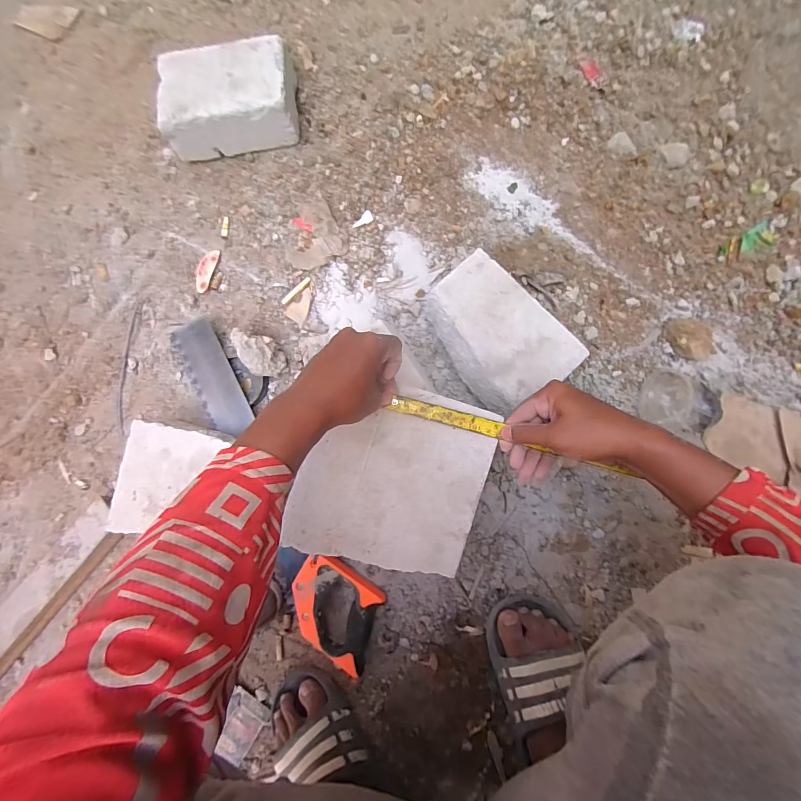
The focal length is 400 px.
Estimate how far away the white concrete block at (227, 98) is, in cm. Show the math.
Edge pixels: (156, 98), (295, 98)
True span ≈ 22.3 cm
Span in the image = 295 - 156 = 139 px
Distance from the camera = focal length * true span / span in the image = 400 * 22.3 / 139 = 64.2 cm
